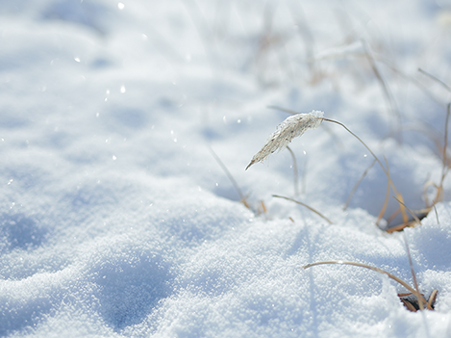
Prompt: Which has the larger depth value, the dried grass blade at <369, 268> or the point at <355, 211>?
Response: The point at <355, 211>

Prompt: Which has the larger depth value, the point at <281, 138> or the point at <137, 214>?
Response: The point at <137, 214>

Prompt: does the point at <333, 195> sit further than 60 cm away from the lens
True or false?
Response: False

